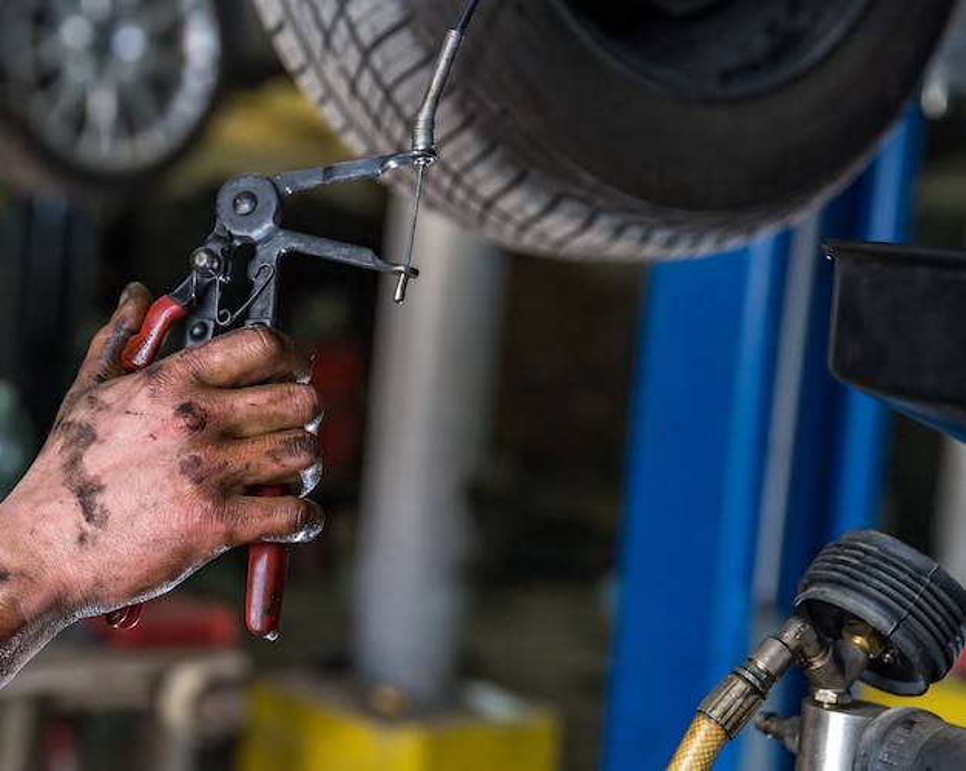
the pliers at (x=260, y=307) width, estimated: 9 cm
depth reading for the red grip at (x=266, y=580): 79 cm
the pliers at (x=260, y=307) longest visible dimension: 19 cm
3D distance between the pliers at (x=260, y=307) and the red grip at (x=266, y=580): 11 cm
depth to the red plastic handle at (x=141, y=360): 80 cm
